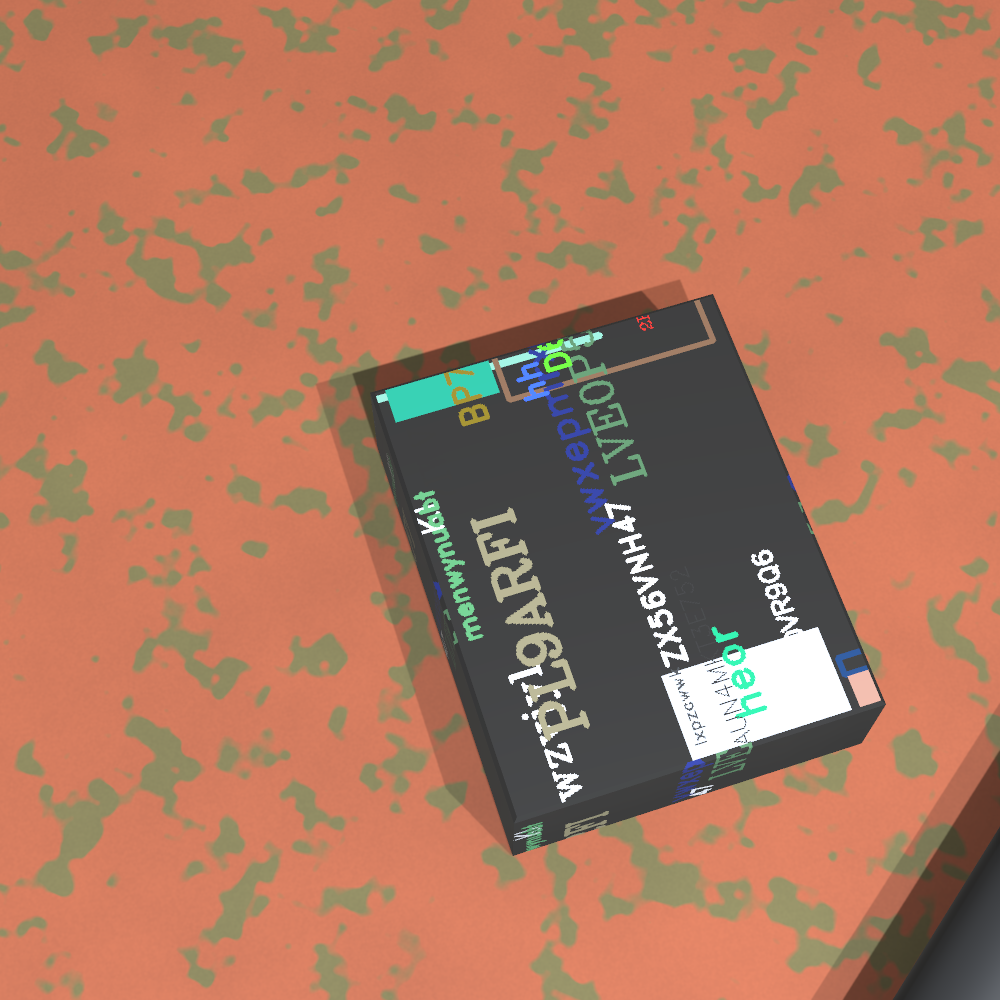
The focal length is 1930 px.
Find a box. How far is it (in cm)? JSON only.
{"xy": [621, 573], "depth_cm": 36.4}
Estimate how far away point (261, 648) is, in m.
0.39
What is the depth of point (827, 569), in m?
0.36
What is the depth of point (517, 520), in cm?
36.8
